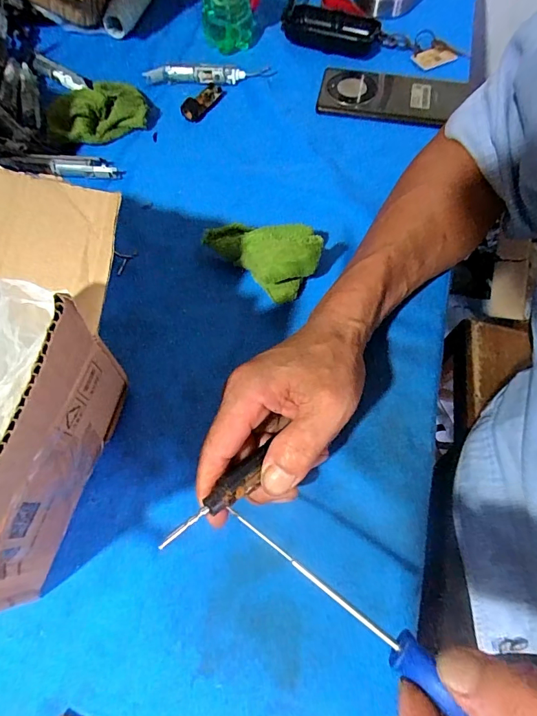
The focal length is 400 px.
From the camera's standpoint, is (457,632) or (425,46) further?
(425,46)

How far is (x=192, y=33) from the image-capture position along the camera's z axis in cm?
48.3

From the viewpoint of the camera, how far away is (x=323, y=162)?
1.344 ft

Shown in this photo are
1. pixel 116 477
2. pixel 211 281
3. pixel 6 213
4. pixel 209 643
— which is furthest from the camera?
pixel 211 281

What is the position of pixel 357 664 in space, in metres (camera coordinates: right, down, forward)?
(0.053, 0.184, 0.252)

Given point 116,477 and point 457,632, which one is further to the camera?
point 457,632

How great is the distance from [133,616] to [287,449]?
151mm

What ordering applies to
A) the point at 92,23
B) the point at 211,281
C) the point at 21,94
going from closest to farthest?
the point at 211,281 → the point at 21,94 → the point at 92,23

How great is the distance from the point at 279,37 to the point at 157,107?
190 mm

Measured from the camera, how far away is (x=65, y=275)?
8.92 inches

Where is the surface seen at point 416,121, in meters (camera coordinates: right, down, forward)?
(0.159, -0.255, 0.428)

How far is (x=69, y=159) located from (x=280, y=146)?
0.710 feet

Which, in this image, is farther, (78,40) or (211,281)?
(78,40)

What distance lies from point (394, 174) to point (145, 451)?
34.4 centimetres

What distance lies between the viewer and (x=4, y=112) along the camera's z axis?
41.5 centimetres

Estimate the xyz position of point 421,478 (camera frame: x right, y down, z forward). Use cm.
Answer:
(10.7, 8.4, 29.1)

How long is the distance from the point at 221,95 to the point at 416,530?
0.48 m

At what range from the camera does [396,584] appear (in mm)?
268

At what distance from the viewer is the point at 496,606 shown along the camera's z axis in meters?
0.36

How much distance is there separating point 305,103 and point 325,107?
24mm

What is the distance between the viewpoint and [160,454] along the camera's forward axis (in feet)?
0.98

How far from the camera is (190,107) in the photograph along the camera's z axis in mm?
433

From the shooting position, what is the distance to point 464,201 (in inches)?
12.42
